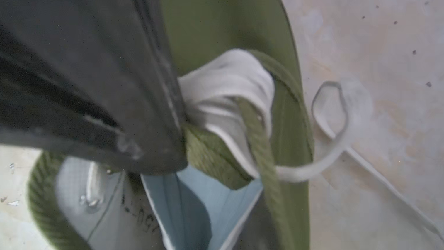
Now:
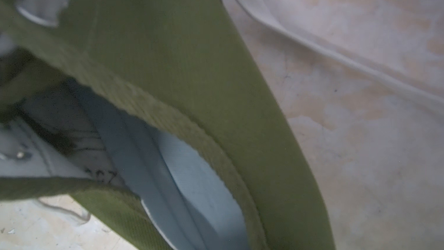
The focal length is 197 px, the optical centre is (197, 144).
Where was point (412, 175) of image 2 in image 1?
[383, 238]
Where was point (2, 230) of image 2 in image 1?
[3, 199]
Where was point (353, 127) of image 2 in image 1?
[350, 191]
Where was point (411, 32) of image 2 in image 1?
[397, 137]
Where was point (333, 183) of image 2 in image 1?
[329, 230]
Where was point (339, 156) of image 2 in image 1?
[337, 210]
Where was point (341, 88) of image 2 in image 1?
[347, 160]
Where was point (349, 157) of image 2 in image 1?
[344, 213]
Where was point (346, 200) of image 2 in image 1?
[335, 246]
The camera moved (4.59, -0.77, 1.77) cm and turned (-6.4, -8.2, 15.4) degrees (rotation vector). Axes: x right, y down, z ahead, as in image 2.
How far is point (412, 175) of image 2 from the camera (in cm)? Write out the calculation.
In image 1: (383, 238)
Lens distortion: small, but non-square pixels can throw off triangulation
Depth by eye ≈ 10.3 cm
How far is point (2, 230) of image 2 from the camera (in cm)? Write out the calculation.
In image 1: (3, 199)
Lens distortion: small, but non-square pixels can throw off triangulation
Depth by eye ≈ 16.3 cm
